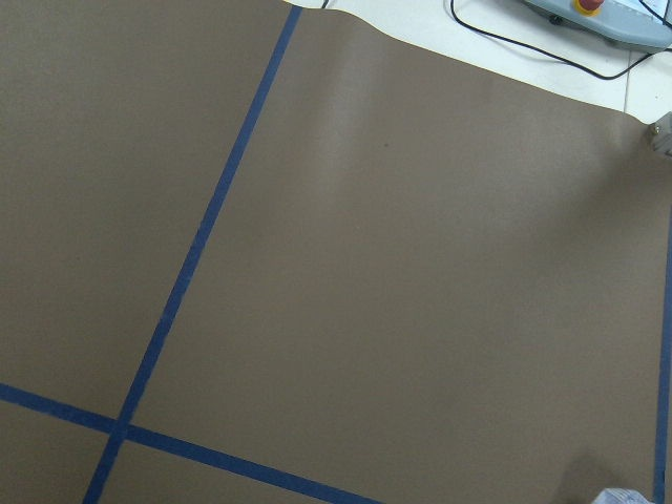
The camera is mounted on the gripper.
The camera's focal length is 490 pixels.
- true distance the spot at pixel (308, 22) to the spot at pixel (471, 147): 0.194 m
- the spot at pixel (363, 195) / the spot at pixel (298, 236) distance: 0.067 m
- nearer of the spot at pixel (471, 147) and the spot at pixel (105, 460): The spot at pixel (105, 460)
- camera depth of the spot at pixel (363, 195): 0.415 m
